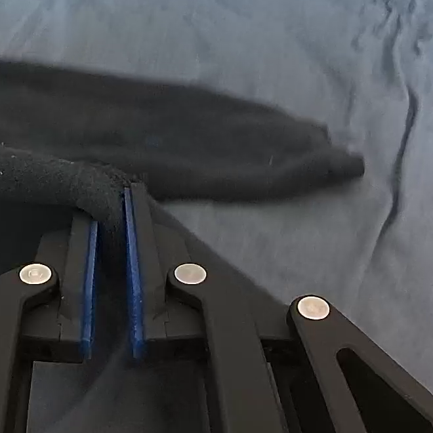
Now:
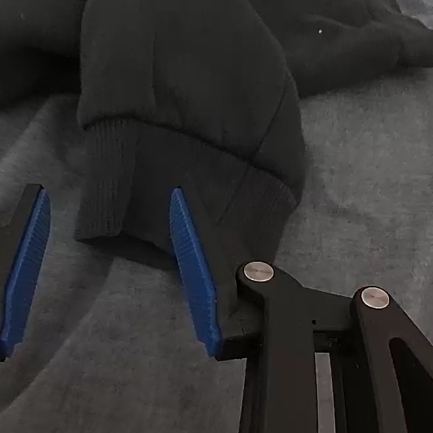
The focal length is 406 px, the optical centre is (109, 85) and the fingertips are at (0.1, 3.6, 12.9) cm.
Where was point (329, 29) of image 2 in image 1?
[275, 158]
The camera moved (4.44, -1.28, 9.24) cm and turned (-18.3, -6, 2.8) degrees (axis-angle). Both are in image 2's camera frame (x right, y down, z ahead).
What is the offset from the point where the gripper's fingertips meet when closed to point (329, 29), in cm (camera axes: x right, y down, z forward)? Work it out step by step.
Same point in image 1: (275, 158)
Lens distortion: too large to triangulate
Estimated depth ≈ 20.6 cm
Right of the camera ≈ 12.6 cm
Down from the camera ≈ -3.2 cm
Offset = (right, down, depth) - fingertips = (12.6, -3.2, 20.6) - (0.1, 3.6, 12.9) = (12.5, -6.8, 7.7) cm
Between the fingers? no
